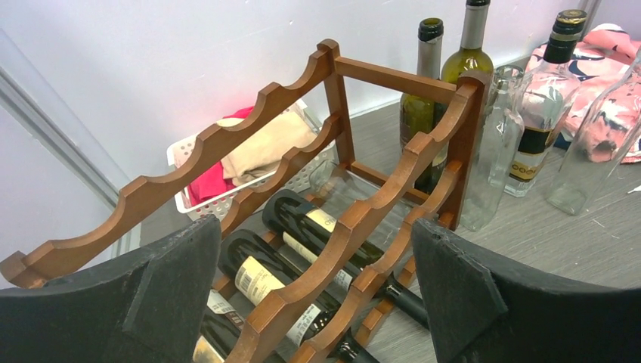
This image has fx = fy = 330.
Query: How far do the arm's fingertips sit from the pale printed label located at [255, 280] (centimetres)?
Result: 30.9 cm.
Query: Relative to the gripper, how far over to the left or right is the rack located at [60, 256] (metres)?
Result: Left 0.230 m.
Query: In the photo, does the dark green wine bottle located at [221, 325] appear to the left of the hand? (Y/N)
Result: Y.
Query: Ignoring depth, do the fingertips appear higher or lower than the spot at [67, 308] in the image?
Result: Higher.
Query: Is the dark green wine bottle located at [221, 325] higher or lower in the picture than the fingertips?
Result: Lower.
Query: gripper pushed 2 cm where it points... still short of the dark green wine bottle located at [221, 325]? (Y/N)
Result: Y.
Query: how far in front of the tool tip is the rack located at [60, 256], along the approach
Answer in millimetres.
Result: 54 mm.
